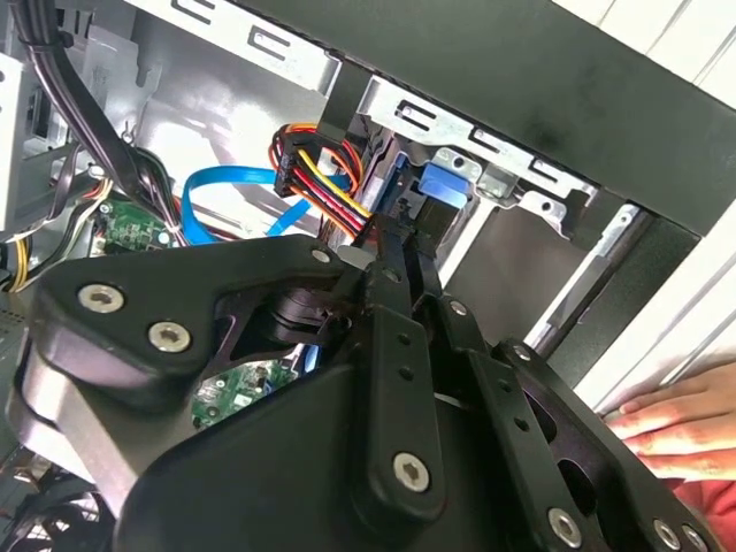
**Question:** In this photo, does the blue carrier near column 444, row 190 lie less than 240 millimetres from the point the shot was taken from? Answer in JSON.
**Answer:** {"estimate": true}

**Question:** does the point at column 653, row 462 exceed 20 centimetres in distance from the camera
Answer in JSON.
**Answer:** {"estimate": true}

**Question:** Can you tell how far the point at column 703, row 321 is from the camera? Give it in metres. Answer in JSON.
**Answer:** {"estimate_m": 0.38}

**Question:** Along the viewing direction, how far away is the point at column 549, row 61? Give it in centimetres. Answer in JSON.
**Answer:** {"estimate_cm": 13}

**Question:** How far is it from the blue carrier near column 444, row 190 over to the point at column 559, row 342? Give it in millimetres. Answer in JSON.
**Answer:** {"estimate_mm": 73}

